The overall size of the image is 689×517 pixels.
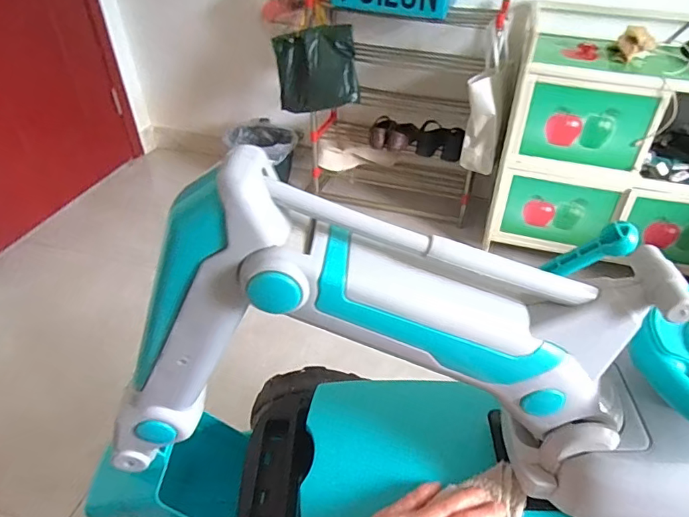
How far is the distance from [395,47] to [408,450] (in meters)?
1.469

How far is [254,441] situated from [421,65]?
1488 mm

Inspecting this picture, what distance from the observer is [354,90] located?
1.521 metres

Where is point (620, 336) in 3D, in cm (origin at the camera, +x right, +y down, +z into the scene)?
(18.9, 5.3, 31.8)

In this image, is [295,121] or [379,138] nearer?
[379,138]

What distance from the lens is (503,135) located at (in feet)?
4.567

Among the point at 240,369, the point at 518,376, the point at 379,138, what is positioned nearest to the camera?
the point at 518,376

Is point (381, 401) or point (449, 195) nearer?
point (381, 401)

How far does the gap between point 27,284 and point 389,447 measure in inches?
50.72

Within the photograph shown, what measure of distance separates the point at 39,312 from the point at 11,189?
0.516m

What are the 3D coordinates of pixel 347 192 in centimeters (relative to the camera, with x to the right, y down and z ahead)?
(1.6, -25.8, 192.5)

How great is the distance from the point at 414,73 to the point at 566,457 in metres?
1.536

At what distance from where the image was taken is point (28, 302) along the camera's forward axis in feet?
4.455

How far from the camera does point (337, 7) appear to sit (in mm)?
1496

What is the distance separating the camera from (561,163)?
1.362m

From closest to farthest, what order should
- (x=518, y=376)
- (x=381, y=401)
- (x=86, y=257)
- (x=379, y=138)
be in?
1. (x=518, y=376)
2. (x=381, y=401)
3. (x=86, y=257)
4. (x=379, y=138)

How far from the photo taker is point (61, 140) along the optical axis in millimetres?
1753

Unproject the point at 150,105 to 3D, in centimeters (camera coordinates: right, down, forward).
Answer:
(-75.9, -60.2, 200.8)

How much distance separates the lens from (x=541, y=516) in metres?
0.401

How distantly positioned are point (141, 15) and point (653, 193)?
186.2 cm

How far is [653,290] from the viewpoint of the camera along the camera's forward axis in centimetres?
29.9

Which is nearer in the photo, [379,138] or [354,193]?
[379,138]

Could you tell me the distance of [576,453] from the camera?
1.170ft
